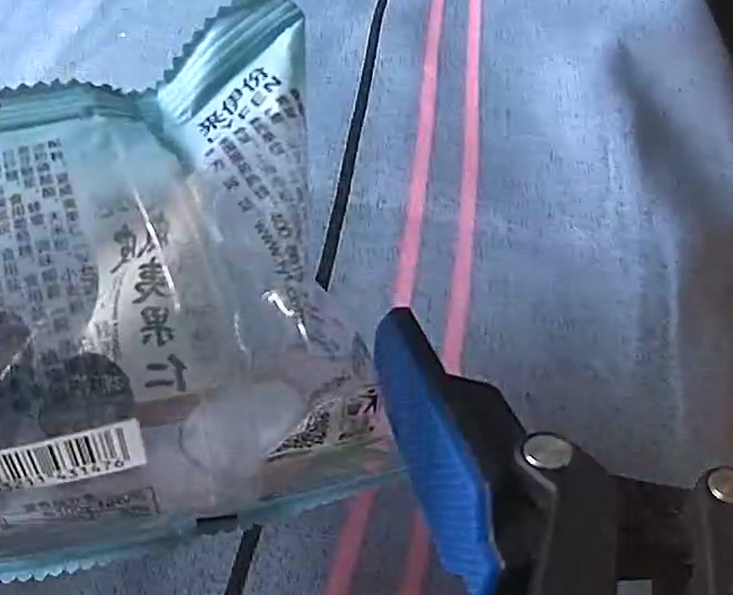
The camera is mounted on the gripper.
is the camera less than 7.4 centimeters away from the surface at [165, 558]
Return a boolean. false
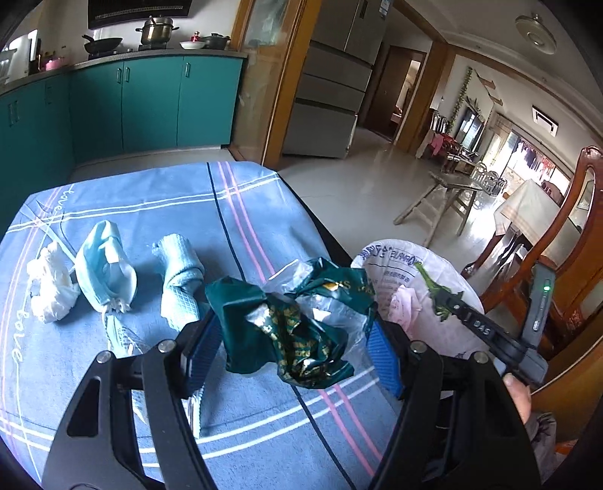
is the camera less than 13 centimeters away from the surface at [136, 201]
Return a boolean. false
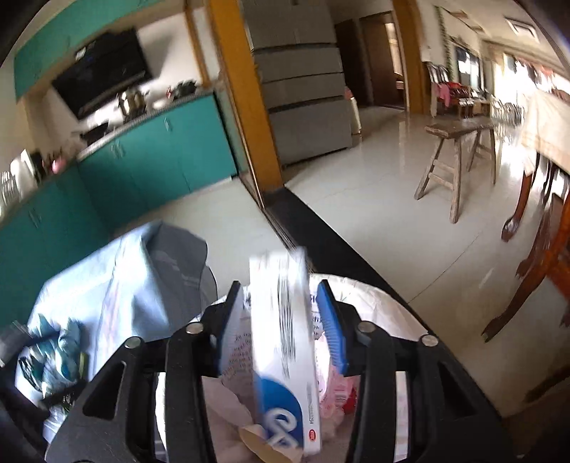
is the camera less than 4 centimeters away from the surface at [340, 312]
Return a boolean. false
